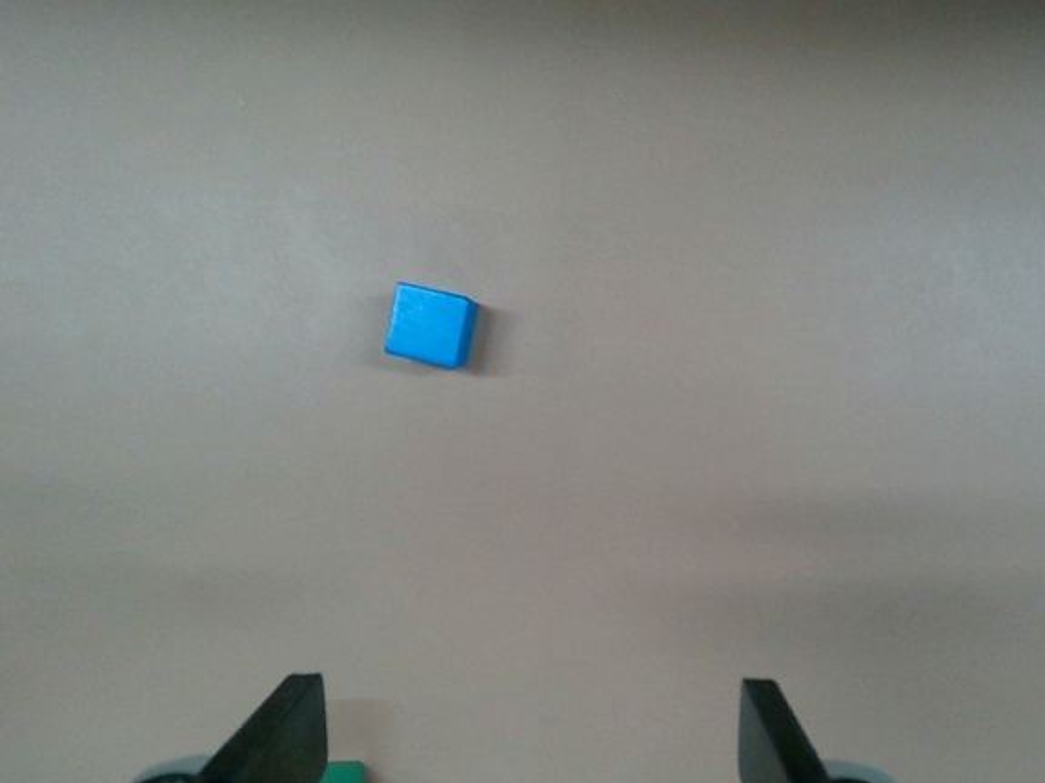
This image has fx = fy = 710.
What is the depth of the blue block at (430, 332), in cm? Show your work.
True size ≈ 4.8 cm
Opposite edges: (424, 362), (439, 292)
Apparent size = √((439 - 424)² + (362 - 292)²) = 72 px
Distance from the camera = focal length · true size / apparent size = 710 · 4.8 / 72 = 47.3 cm
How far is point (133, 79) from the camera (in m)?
0.497
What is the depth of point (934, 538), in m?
0.542
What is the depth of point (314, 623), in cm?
54.7
